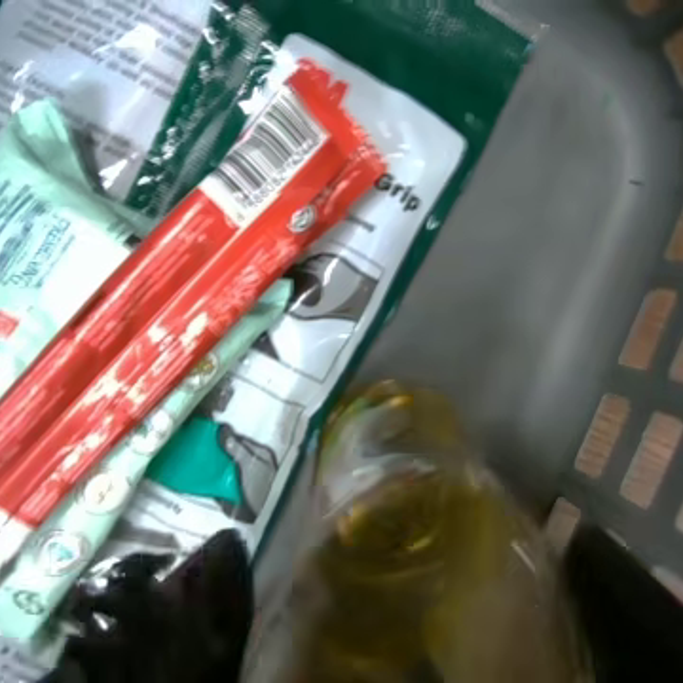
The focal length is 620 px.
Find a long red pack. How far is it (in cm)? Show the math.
Pixel: (302, 164)
Opposite edges: (75, 315), (162, 397)
Apparent size = sqrt((162 - 75)^2 + (397 - 315)^2) = 120 px
Actual size ≈ 2.7 cm
Distance = focal length * actual size / apparent size = 620 * 2.7 / 120 = 13.9 cm
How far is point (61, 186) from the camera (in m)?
0.145
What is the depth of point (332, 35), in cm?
17.9
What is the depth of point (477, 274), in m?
0.197
